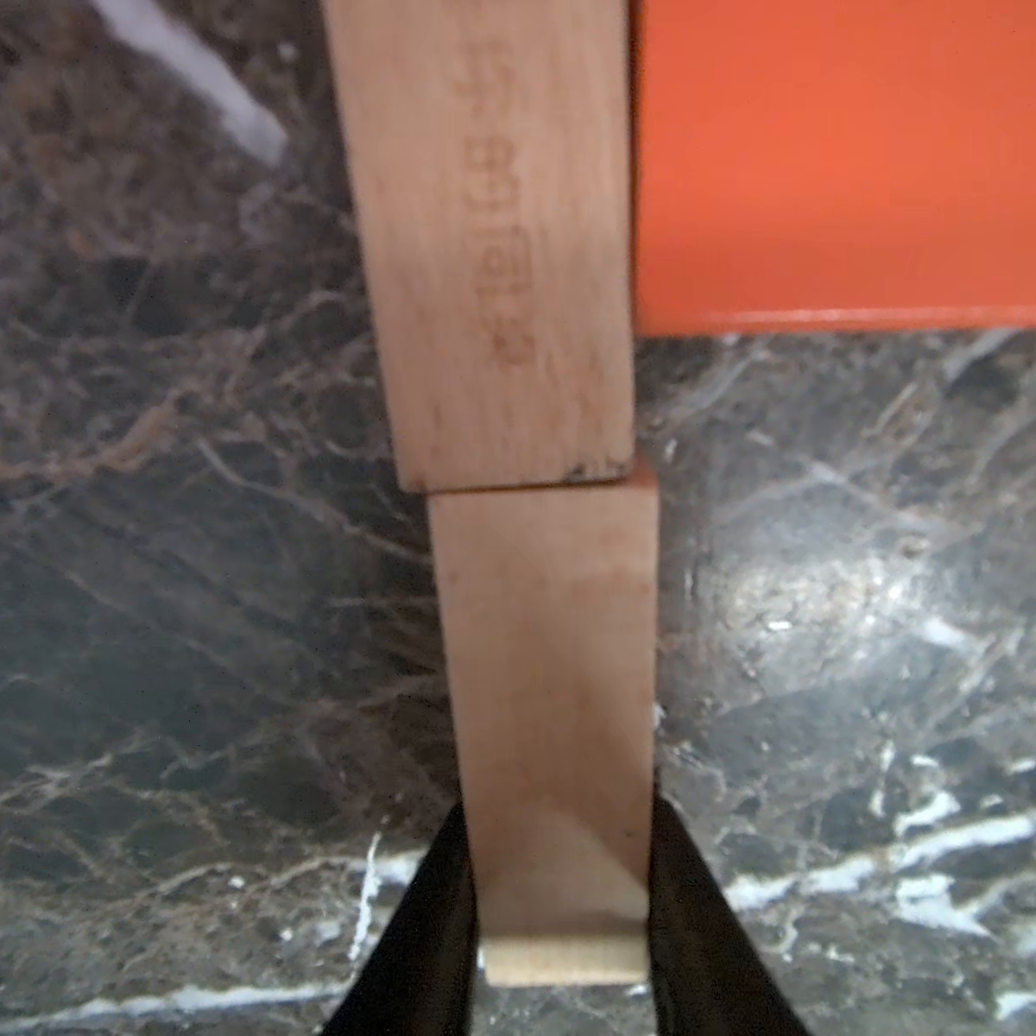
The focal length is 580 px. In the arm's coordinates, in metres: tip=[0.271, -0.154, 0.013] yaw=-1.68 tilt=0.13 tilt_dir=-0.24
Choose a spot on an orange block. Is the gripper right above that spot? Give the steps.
Orange block: pixel (902, 163)
Where the gripper would land: (557, 831)
Error right in the image ≈ 0.030 m
Error up in the image ≈ 0.088 m
Image right, in the arm's axes = (cos(yaw), sin(yaw)) = (cos(-1.68), sin(-1.68)) = (-0.109, -0.994)
Image up, in the arm's axes = (-sin(yaw), cos(yaw)) = (0.994, -0.109)
Move = error right · image right + error up · image up = 0.030 · (-0.109, -0.994) + 0.088 · (0.994, -0.109) = (0.084, -0.039) m
Goal = tip + move = (0.271, -0.154) + (0.084, -0.039) = (0.355, -0.193) m
Distance to move = √(0.084² + (-0.039)²) = 0.093 m
Lined up (within 0.02 m)? 0.093 ≥ 0.02, so no
